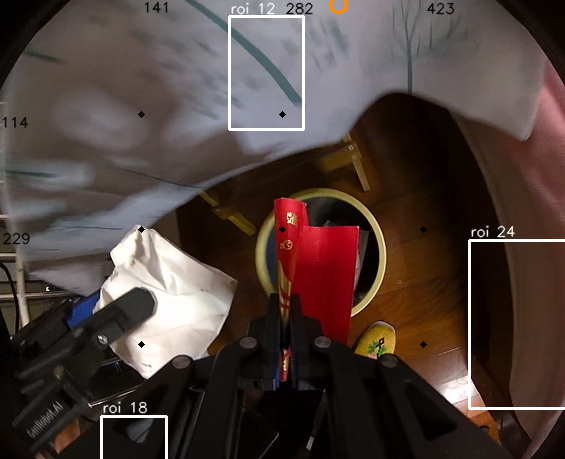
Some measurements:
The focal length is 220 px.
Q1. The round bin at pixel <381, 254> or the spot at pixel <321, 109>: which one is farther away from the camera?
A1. round bin at pixel <381, 254>

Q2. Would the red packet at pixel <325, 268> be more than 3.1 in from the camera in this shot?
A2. Yes.

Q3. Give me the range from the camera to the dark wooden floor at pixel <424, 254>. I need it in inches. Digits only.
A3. 18.7

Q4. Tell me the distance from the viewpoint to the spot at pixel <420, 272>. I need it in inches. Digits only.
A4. 18.9

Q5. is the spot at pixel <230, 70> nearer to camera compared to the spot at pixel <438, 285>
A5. Yes.

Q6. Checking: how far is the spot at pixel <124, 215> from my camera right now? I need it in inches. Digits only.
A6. 6.3

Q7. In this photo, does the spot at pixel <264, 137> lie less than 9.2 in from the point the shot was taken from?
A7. Yes.

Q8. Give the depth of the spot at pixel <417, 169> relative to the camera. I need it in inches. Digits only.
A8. 18.4

